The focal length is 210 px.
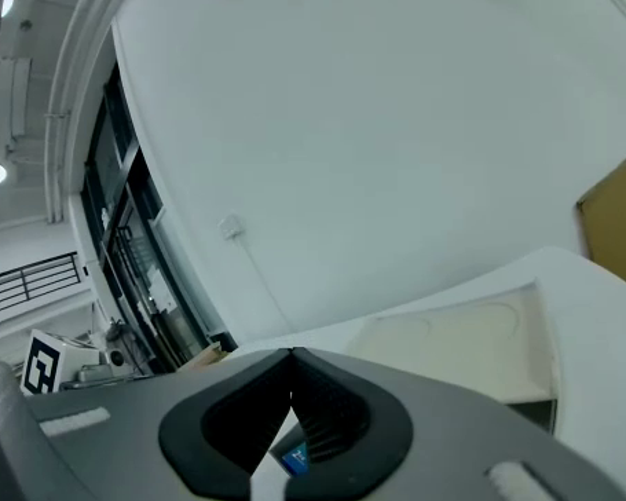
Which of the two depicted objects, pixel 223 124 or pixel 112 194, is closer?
pixel 223 124

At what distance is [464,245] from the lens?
522 millimetres

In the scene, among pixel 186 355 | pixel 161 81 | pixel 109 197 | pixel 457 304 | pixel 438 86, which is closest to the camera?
pixel 457 304

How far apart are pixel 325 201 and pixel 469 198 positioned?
41.7 cm

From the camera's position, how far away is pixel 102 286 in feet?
8.817

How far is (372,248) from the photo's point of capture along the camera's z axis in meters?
0.630

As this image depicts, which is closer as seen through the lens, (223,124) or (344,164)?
(344,164)

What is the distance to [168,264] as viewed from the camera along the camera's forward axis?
1.658 metres

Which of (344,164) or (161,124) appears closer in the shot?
(344,164)

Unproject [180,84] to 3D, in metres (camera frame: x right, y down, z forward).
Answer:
(-0.657, -0.861, 0.763)

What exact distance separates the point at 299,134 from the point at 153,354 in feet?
11.562

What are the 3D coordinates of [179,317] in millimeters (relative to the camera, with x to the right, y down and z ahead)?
(-1336, 688, 1796)

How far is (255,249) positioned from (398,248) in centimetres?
52.7

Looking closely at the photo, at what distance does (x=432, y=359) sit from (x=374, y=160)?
0.529m

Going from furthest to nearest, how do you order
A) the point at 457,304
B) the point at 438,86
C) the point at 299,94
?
the point at 299,94 → the point at 438,86 → the point at 457,304

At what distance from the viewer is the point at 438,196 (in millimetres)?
521

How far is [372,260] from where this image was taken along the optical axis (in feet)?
2.096

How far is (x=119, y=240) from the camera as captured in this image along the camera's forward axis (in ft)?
6.448

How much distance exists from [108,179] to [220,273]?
3212 millimetres

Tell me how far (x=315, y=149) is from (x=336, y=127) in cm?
9.3

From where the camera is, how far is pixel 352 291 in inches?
27.10

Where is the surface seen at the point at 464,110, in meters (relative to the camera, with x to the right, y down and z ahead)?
(0.413, -0.366, 0.433)

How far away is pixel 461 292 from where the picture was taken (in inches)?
16.09
